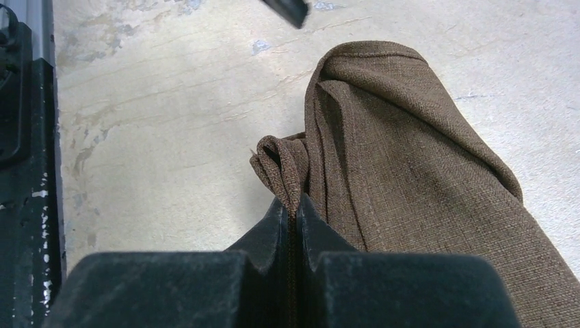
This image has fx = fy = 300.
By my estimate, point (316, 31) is 24.4 centimetres from the camera.
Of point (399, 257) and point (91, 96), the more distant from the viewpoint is point (91, 96).
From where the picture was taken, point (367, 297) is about 3.1 centimetres away.
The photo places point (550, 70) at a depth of 18.7 centimetres.
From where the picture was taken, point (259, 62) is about 23.8 centimetres away.
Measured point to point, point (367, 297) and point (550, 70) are 23.4 centimetres apart.
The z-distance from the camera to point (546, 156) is 16.3 centimetres.
